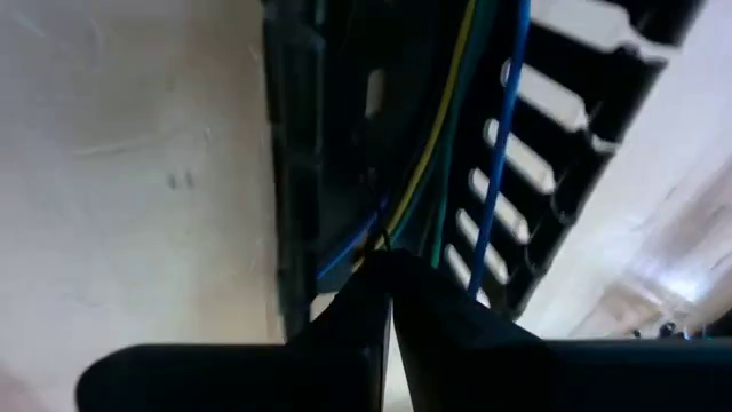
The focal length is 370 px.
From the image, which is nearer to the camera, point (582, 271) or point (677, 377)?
point (677, 377)

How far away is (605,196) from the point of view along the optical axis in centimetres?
14.9

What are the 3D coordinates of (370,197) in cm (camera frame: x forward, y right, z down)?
(11.4, 0.1, -0.3)

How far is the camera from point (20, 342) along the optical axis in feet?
0.385

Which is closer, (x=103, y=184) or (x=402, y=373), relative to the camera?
(x=103, y=184)

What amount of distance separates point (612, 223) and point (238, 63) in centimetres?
16.5

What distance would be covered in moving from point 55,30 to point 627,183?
183 mm

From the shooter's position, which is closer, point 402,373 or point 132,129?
point 132,129

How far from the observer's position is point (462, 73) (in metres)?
0.097

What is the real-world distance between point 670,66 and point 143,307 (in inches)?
7.27

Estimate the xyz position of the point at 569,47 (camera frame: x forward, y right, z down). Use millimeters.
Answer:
(85, 47, -36)

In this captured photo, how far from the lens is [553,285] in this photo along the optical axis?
0.187m

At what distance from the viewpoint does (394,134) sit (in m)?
0.103

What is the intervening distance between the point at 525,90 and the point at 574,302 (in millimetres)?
149

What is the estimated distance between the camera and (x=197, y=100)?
8.4 centimetres

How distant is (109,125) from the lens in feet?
0.272

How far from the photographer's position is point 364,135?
3.99 inches
